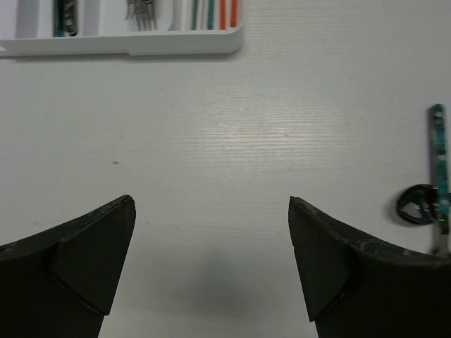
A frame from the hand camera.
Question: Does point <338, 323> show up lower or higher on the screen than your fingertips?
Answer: lower

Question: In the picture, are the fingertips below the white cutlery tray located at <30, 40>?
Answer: yes

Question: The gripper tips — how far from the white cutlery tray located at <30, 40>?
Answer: 12.0 in

